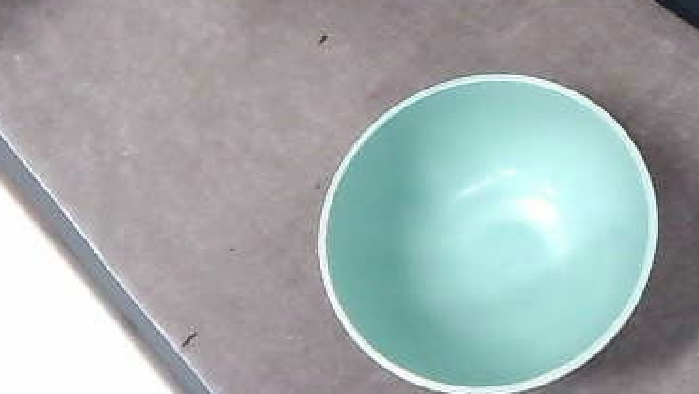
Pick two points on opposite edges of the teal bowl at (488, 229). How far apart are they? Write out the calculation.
Real size ≈ 12.5 cm
Opposite edges: (321, 234), (654, 234)
Size in pixels = 654 − 321 = 333 px
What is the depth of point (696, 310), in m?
0.32
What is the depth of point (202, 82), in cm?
42.8
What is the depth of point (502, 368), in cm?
32.0
